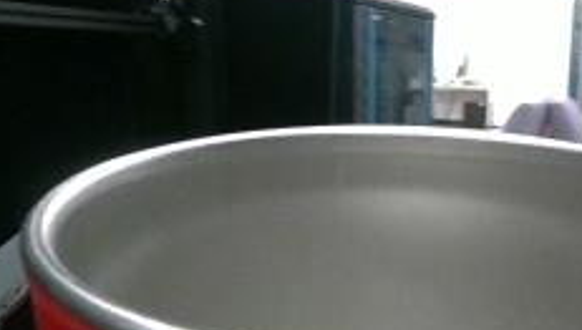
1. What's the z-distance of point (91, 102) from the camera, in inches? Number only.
48.6
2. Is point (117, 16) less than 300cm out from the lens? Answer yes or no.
Yes.
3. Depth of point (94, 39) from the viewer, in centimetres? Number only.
121.7
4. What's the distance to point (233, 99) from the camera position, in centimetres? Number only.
143.8
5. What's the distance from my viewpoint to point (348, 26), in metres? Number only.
1.352
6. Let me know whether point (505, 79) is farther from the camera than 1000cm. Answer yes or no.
No.
